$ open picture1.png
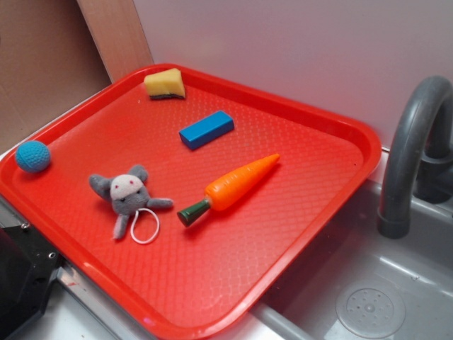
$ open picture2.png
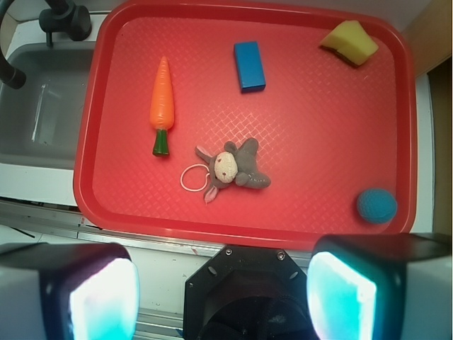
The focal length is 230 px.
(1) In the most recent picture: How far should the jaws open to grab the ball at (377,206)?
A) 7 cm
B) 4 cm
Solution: B)
